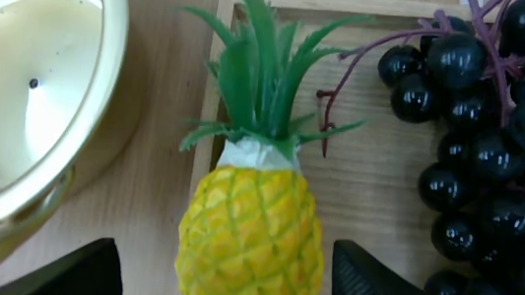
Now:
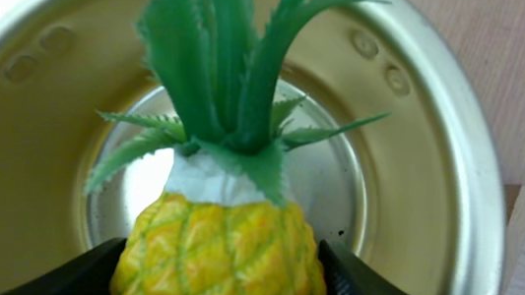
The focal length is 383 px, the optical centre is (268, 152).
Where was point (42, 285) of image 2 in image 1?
on the gripper
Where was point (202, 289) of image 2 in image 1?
moved
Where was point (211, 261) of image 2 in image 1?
moved
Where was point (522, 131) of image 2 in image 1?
out of view
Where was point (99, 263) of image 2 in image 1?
on the gripper
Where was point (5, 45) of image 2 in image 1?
out of view
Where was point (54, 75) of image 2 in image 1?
out of view
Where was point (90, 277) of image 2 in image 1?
on the gripper
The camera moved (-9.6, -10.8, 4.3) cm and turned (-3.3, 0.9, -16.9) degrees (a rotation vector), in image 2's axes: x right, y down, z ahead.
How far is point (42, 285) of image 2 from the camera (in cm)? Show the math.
In image 1: it moves with the camera, so can't triangulate
Estimated depth ≈ 8.4 cm
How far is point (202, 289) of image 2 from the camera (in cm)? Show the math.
In image 1: it moved, so can't triangulate
Estimated depth ≈ 8.2 cm
